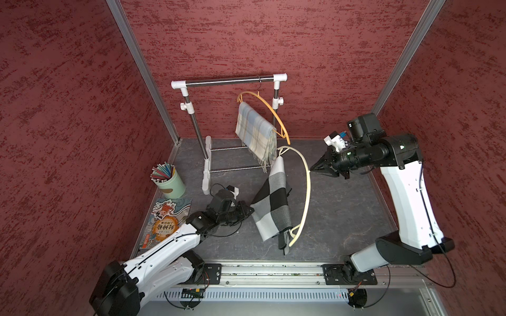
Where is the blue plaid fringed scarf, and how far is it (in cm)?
(254, 131), 92.0 cm
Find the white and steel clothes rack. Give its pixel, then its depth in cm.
(205, 145), 115.3 cm
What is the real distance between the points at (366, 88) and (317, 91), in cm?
25.3
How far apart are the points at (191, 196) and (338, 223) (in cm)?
73.2
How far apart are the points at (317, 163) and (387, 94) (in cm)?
70.8
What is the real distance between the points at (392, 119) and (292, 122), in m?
0.517
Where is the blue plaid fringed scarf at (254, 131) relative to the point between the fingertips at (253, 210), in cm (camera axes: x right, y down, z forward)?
0.1, -34.6, 12.4
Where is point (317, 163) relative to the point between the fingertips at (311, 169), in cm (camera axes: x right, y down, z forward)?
1.3, -2.0, -2.0
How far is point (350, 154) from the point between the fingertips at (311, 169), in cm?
14.4
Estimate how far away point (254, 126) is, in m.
0.896
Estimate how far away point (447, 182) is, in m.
0.692
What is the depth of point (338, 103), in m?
1.072
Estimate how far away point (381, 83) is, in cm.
97.3
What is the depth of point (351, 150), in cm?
51.2
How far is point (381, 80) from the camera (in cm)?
96.1
